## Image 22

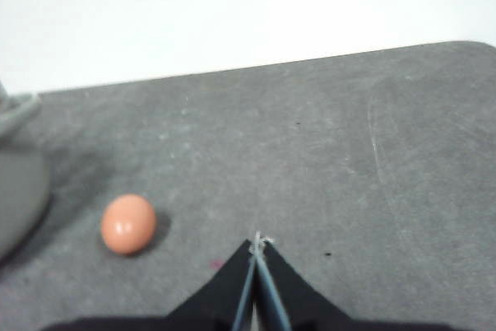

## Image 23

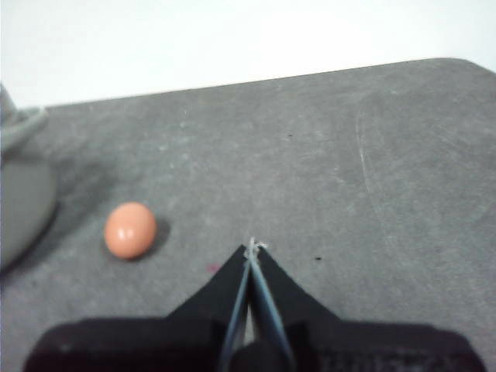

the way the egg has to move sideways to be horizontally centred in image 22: right.
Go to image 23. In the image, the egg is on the left.
